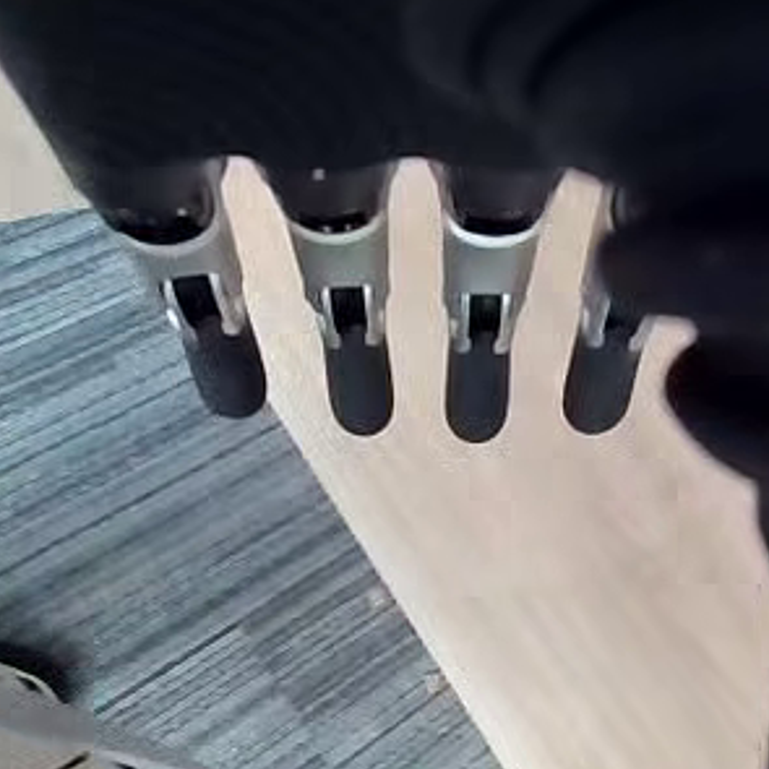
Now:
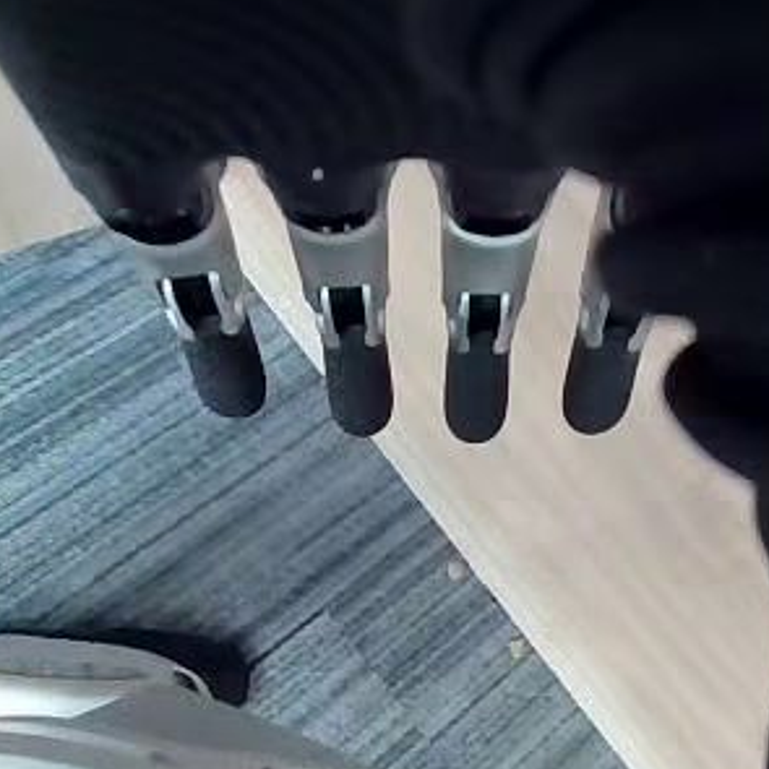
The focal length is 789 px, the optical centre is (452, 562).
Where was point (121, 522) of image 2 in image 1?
[35, 517]
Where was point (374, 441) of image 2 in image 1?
[306, 459]
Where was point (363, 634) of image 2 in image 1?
[275, 654]
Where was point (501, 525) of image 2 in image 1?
[425, 556]
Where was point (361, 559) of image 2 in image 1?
[282, 577]
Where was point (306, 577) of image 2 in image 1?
[222, 590]
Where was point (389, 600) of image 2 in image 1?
[307, 622]
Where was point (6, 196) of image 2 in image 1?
out of view
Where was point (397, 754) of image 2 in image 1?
out of view
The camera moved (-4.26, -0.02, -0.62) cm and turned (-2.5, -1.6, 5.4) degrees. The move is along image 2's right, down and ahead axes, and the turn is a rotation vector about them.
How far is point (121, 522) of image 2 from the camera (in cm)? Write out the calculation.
In image 1: (35, 517)
Lens distortion: small
Without the rotation = (35, 517) rotated by (2.5, 1.6, -5.4) degrees = (58, 521)
Parallax in x = 58 - 121 = -63 px
Pixels from centre = 58 - 452 = -394 px
Depth = (focal length × move right - pixels from centre × move ahead) / parallax = (789 × (-4.26) - (-394) × (-0.62)) / (-63) = (-3361.14 - 244.28) / (-63) = -3605.42 / (-63) = 57.2 cm
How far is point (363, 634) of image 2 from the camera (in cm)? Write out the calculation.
In image 1: (275, 654)
Lens distortion: small
Without the rotation = (275, 654) rotated by (2.5, 1.6, -5.4) degrees = (306, 634)
Parallax in x = 306 - 363 = -57 px
Pixels from centre = 306 - 452 = -146 px
Depth = (focal length × move right - pixels from centre × move ahead) / parallax = (789 × (-4.26) - (-146) × (-0.62)) / (-57) = (-3361.14 - 90.52) / (-57) = -3451.66 / (-57) = 60.6 cm
